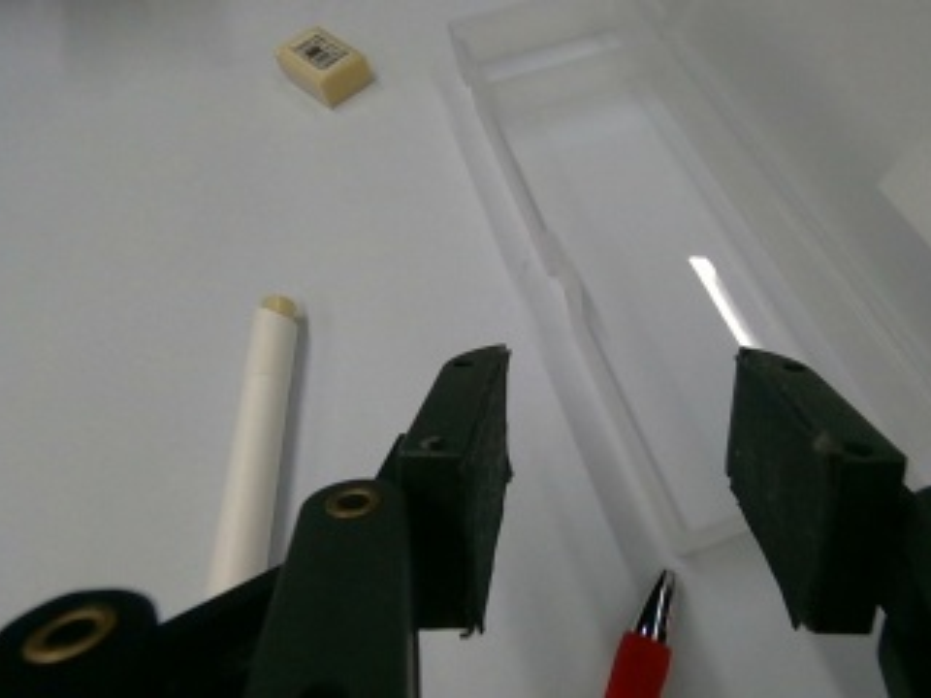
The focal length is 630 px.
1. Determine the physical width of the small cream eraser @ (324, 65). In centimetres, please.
About 2.5 centimetres
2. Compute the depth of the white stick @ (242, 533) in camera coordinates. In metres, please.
About 0.156 metres
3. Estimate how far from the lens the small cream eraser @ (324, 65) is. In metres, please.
About 0.242 metres
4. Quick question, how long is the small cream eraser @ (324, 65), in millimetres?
About 35 millimetres
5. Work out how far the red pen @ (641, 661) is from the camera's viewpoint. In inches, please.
About 5.2 inches
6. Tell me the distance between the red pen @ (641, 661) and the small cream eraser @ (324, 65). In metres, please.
About 0.232 metres
